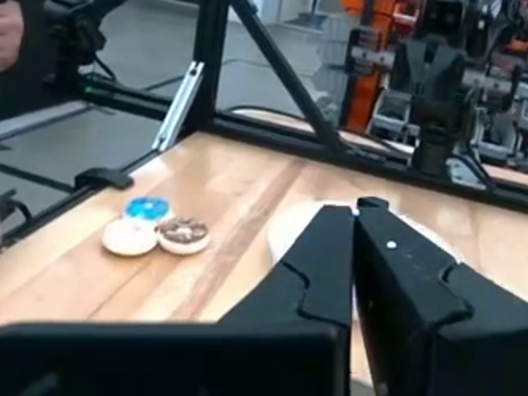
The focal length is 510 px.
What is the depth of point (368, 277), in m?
0.09
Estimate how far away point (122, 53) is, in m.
3.55
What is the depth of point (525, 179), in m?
0.81
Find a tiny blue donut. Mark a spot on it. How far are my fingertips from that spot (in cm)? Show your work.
Where the fingertips would meet: pixel (350, 217), depth ~ 10.9 cm
Tiny blue donut: pixel (148, 208), depth ~ 51.2 cm
Ahead = object depth - fingertip depth = 51.2 - 10.9 = 40.3 cm
Right of the fingertips ~ -16.3 cm
Down from the fingertips ~ 6.0 cm
Straight-line distance = sqrt(ahead**2 + right**2 + down**2) = sqrt(40.3**2 + (-16.3)**2 + 6.0**2) = 43.9 cm
